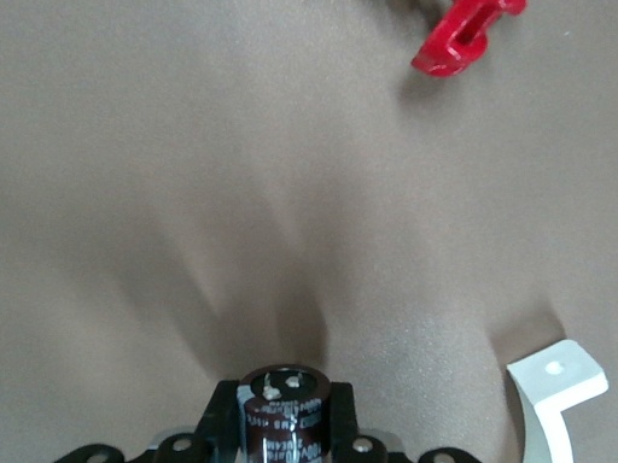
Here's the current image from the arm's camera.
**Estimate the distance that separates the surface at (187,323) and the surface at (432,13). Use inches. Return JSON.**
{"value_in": 5.2}

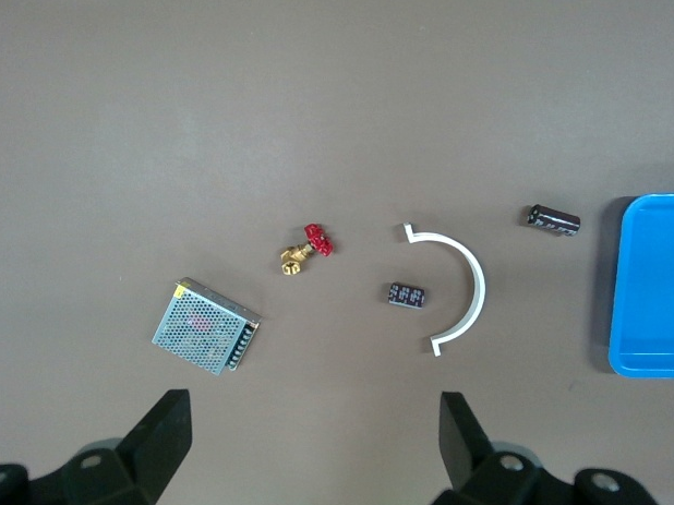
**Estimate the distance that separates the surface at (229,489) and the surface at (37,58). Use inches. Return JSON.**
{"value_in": 27.9}

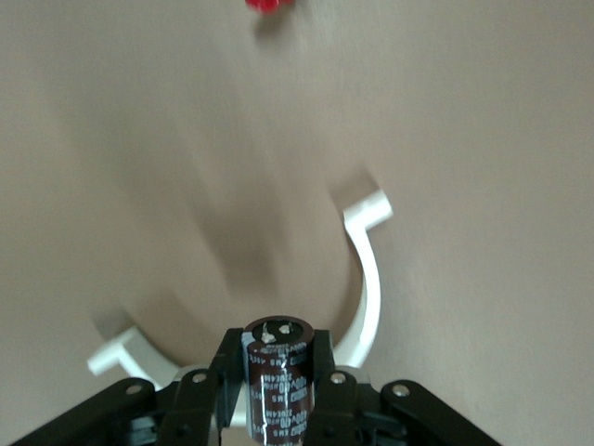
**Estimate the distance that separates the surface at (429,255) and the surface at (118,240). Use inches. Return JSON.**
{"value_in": 7.4}

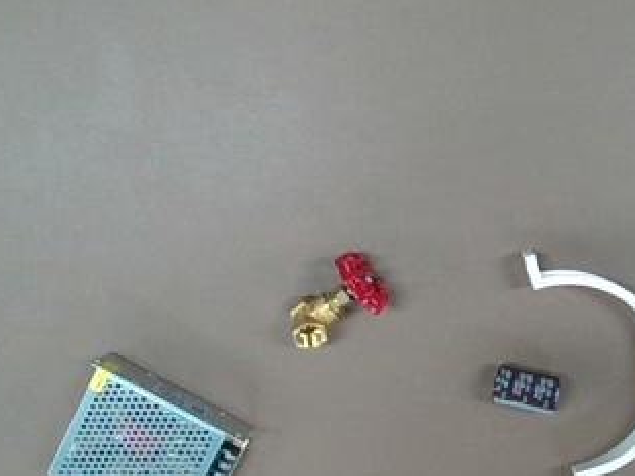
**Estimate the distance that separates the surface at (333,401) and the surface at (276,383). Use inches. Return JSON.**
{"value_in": 1.9}

